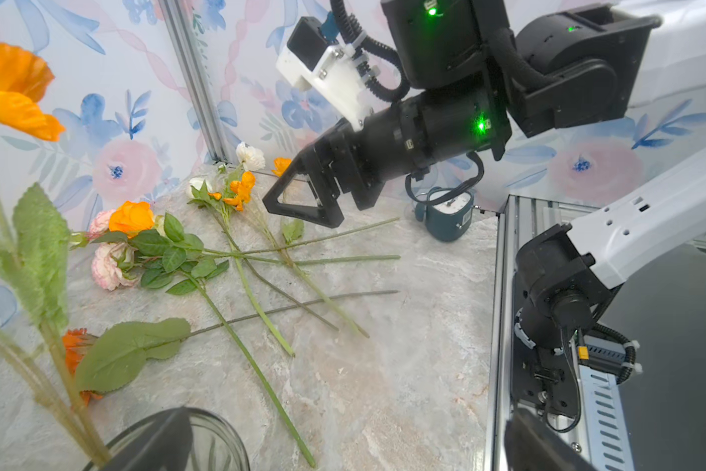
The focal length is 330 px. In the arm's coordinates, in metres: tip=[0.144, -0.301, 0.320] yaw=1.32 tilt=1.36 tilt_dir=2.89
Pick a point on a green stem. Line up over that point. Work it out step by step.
Green stem: at (303, 447)
Going straight down, the gripper lands: below the image
Offset right in the image ≈ -0.061 m
Offset up in the image ≈ 0.107 m
Image right, in the arm's axes = (cos(yaw), sin(yaw)) = (cos(1.32), sin(1.32)) = (0.248, 0.969)
Image up, in the arm's axes = (-sin(yaw), cos(yaw)) = (-0.969, 0.248)
Move = offset right × image right + offset up × image up = -0.061 × (0.248, 0.969) + 0.107 × (-0.969, 0.248) = (-0.119, -0.033) m
New position = tip + move = (0.144, -0.301) + (-0.119, -0.033) = (0.025, -0.334) m
Length of the move = √((-0.119)² + (-0.033)²) = 0.123 m
Already lined up (within 0.02 m)? 0.123 ≥ 0.02, so no
